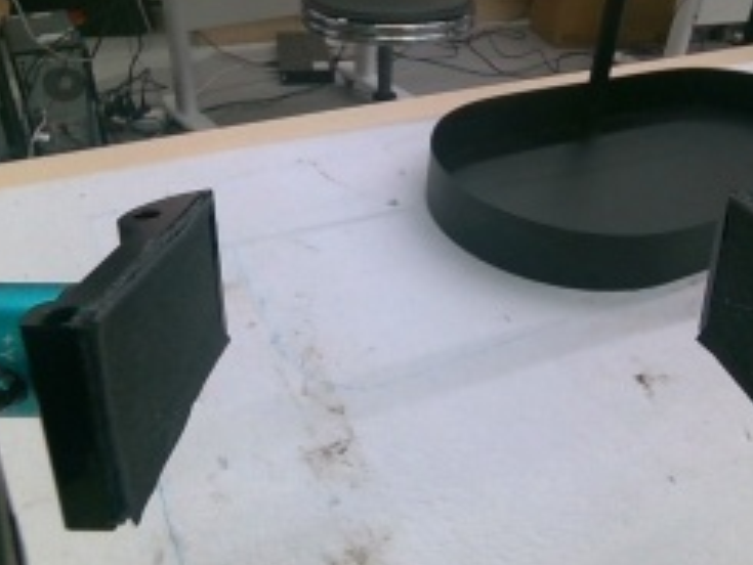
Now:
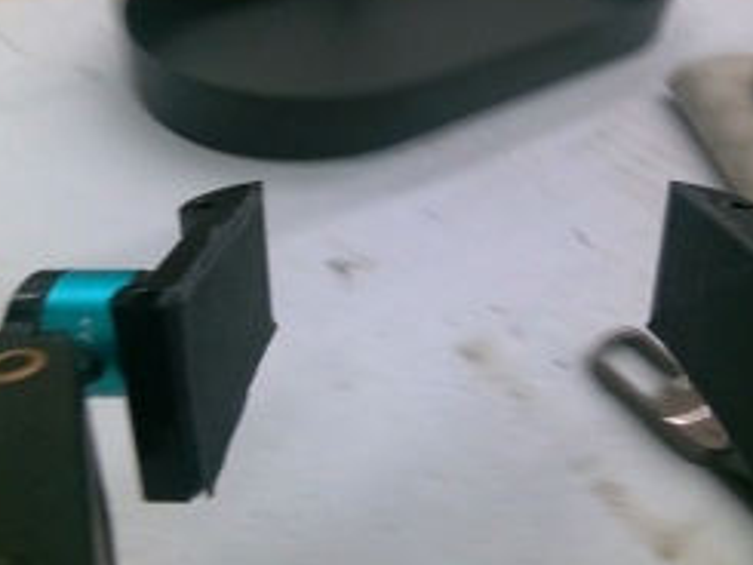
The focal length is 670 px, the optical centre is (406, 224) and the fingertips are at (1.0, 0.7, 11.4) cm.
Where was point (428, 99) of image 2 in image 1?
[696, 242]
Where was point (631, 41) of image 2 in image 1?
out of view
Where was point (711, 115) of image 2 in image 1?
out of view
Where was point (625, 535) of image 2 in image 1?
out of view
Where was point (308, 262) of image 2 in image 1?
[617, 374]
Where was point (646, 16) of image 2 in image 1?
out of view
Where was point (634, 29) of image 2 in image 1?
out of view
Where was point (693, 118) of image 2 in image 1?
out of view
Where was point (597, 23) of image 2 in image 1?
out of view
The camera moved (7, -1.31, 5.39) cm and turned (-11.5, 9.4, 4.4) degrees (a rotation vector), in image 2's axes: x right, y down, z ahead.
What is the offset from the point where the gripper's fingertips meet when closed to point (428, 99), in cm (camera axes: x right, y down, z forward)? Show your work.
Match in image 1: (696, 242)
Lens distortion: small
Without the rotation = (696, 242) rotated by (11.5, -9.4, -4.4) degrees = (572, 91)
Parallax in x = 572 − 428 = 144 px
Pixels from centre = 572 − 406 = 166 px
Depth = (focal length × move right − pixels from centre × move ahead) / parallax = (670 × 7 − 166 × 5.39) / 144 = (4690 − 894.74) / 144 = 3795.26 / 144 = 26.4 cm
Right of the camera = (x − centre x) × depth / focal length = (428 − 406) × 26.4 / 670 = 0.9 cm
Down from the camera = (y − centre y) × depth / focal length = (99 − 224) × 26.4 / 670 = -4.9 cm
Offset = (right, down, depth) − fingertips = (0.9, -4.9, 26.4) − (1.0, 0.7, 11.4) = (-0.1, -5.6, 15.0) cm
Between the fingers? no
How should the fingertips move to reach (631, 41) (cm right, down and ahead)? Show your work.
Match in image 1: out of view, so can't triangulate
Estimated depth ≈ 32.7 cm
Right of the camera = (x − centre x) × depth / focal length = (631 − 406) × 32.7 / 670 = 11.0 cm
Down from the camera = (y − centre y) × depth / focal length = (41 − 224) × 32.7 / 670 = -8.9 cm
Offset = (right, down, depth) − fingertips = (11.0, -8.9, 32.7) − (1.0, 0.7, 11.4) = (10.0, -9.6, 21.3) cm
Between the fingers? no
